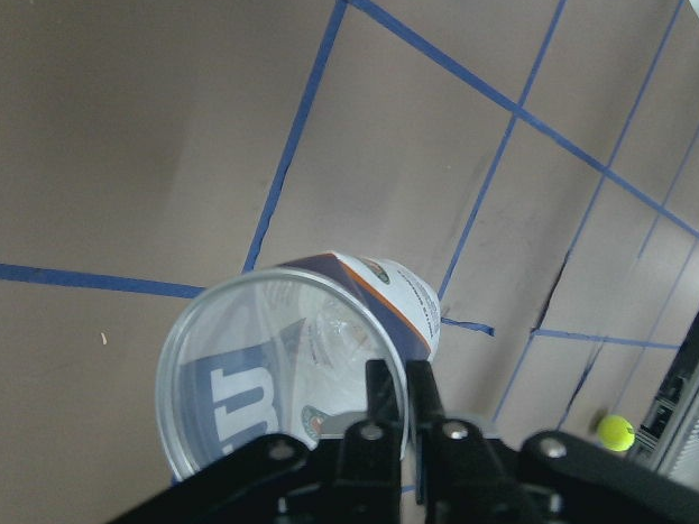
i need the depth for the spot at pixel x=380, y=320 16.0 cm
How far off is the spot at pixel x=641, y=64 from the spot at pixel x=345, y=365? 58.4 cm
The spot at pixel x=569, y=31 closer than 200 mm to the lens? no
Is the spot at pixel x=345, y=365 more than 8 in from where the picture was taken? yes
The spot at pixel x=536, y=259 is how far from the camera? 65.0 cm
